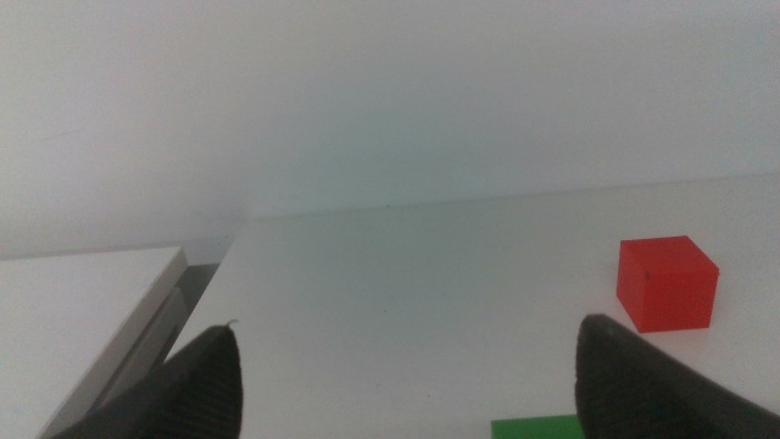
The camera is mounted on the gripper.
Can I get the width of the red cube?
72 millimeters
